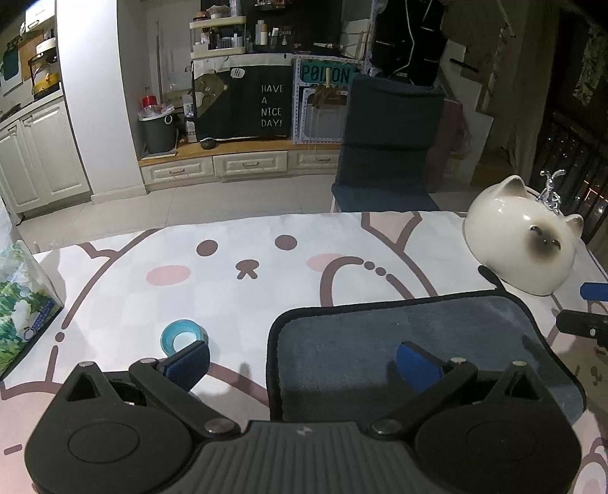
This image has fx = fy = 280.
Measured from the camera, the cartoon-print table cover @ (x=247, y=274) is 28.2 cm away.
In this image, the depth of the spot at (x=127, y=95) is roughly 120.0 cm.
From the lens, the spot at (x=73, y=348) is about 20.4 cm away.
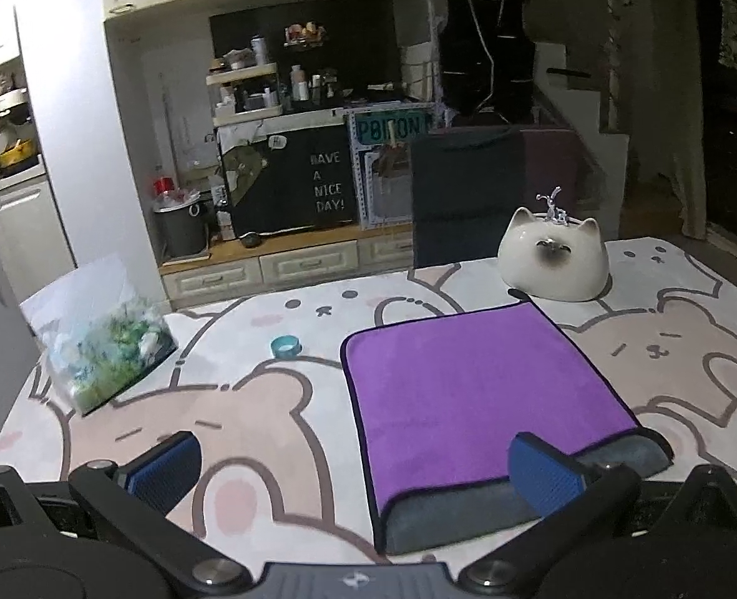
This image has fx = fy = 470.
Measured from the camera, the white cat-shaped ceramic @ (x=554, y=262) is 63.8 cm away.
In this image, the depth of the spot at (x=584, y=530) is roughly 6.8 cm.
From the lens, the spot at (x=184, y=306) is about 227.7 cm away.
